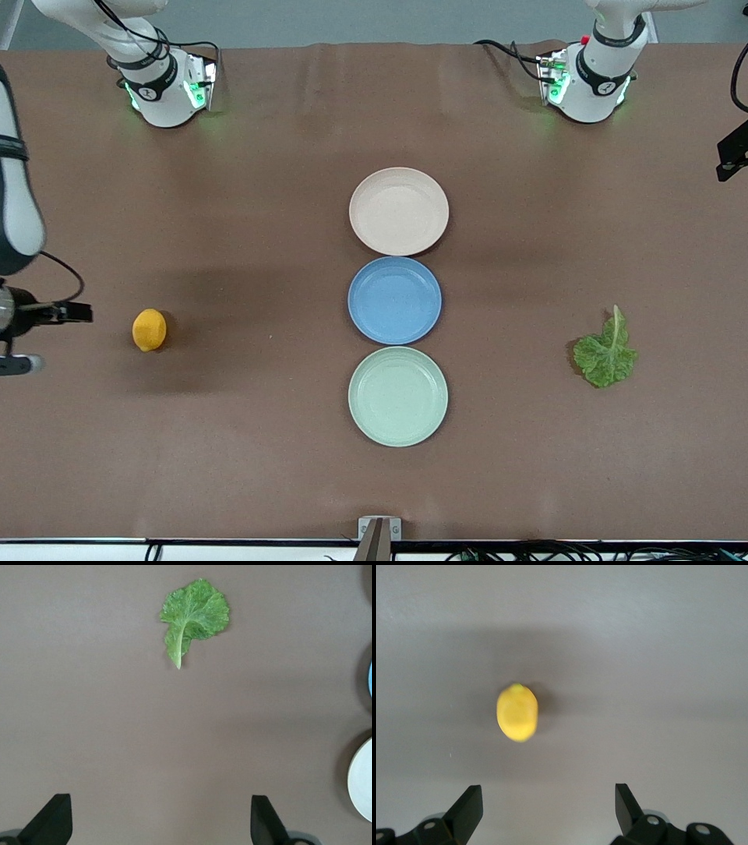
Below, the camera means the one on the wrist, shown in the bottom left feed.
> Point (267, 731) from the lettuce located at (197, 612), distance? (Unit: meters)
roughly 0.281m
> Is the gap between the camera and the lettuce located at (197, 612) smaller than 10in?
no
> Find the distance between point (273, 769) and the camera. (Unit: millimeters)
roughly 656mm
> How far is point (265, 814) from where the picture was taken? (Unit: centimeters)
roughly 13.1cm
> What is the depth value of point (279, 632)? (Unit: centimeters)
roughly 59.8cm
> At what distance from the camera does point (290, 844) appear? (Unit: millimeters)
roughly 109mm
